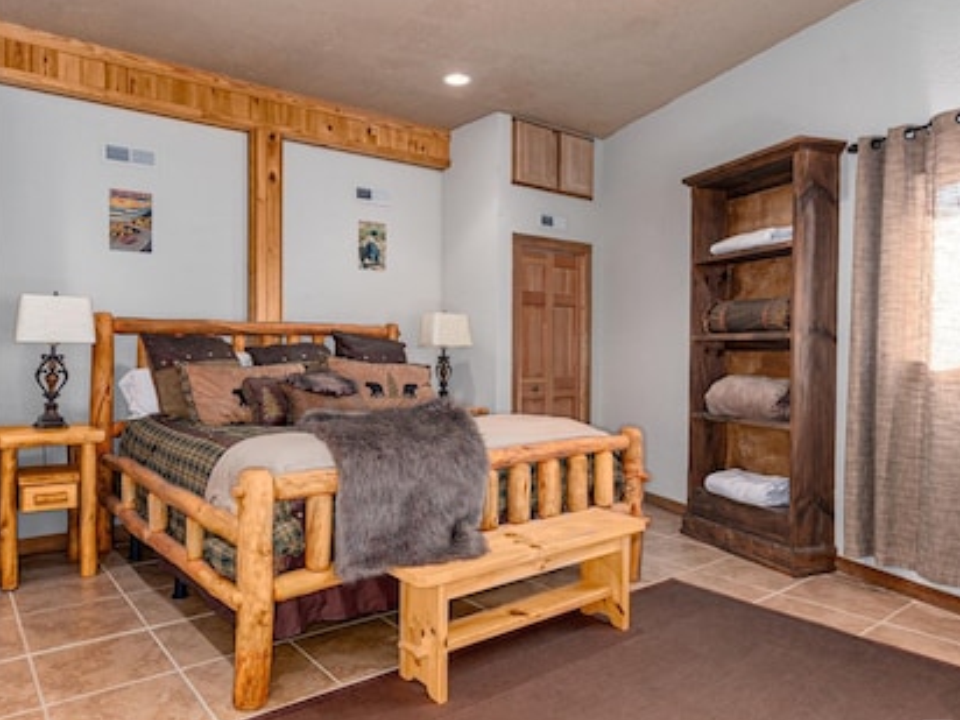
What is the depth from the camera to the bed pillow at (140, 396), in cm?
386.7
